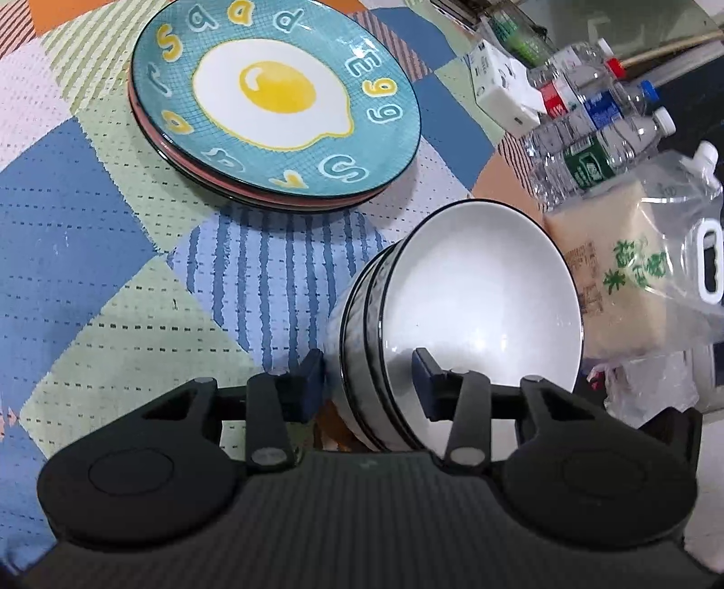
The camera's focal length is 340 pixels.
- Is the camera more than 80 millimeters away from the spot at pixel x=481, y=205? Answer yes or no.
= yes
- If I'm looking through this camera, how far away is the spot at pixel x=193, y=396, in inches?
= 3.3
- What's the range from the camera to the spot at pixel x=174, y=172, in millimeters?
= 170
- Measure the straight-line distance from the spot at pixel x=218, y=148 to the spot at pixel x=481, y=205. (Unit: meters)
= 0.140
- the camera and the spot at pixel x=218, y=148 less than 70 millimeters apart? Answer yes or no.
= no
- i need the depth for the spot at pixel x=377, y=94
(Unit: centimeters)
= 23.6
